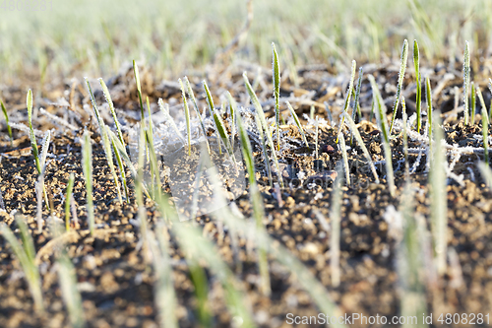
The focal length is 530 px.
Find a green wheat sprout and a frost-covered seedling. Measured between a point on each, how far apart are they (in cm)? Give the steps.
Green wheat sprout: at (439, 197), depth ≈ 20.4 cm
Frost-covered seedling: at (254, 200), depth ≈ 22.2 cm
Gap across the image ≈ 7.0 cm
Depth gap = 22.2 - 20.4 = 1.8 cm
Total distance = √(gap across the image² + depth gap²) = √(7.0² + 1.8²) = 7.2 cm
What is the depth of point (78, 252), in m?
0.255
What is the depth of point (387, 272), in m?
0.217
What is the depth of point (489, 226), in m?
0.233
